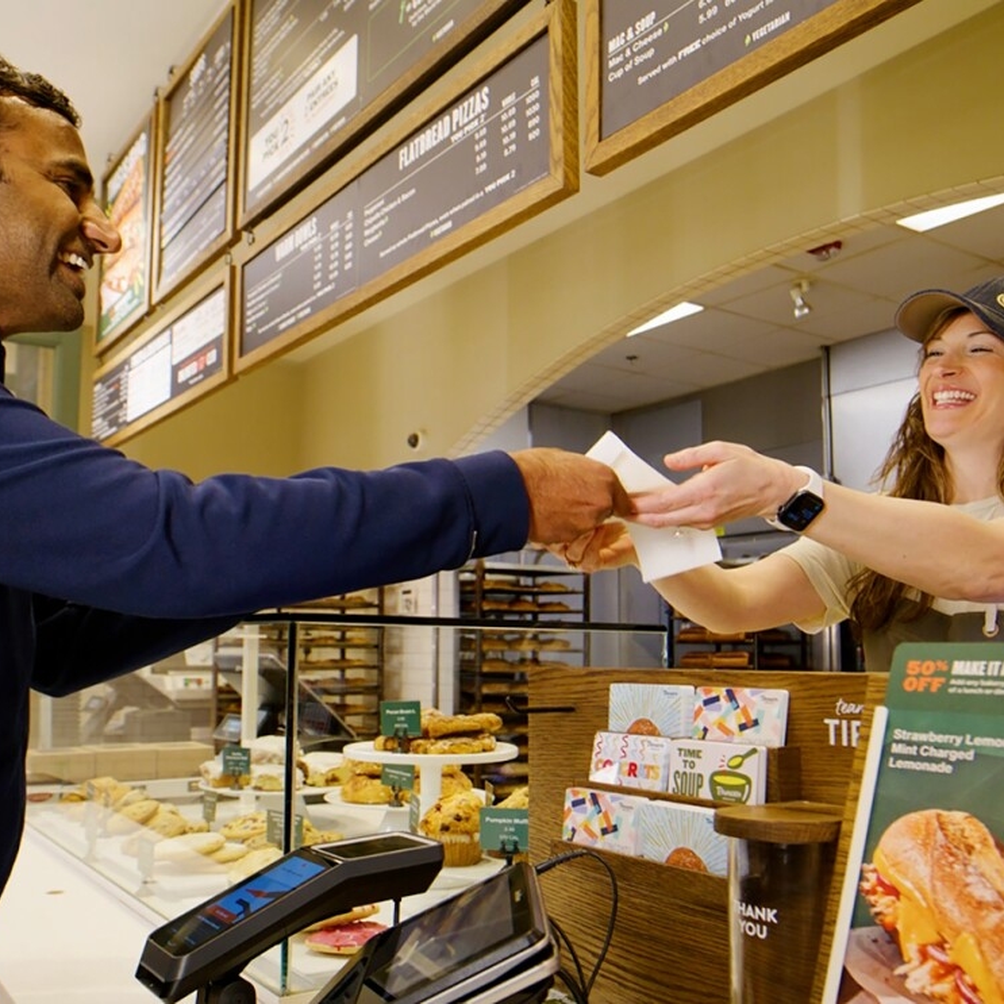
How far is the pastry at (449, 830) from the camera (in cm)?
172.7
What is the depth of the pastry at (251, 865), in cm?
190.7
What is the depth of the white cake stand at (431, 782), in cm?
178.6
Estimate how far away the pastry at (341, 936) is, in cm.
156.3
